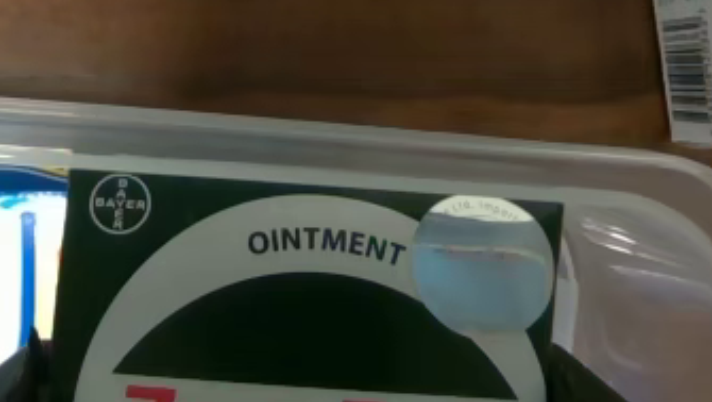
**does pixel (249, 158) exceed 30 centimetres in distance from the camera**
No.

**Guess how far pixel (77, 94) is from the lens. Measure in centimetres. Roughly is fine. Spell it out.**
Fifteen centimetres.

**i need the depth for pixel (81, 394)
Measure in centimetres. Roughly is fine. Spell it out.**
Eight centimetres.

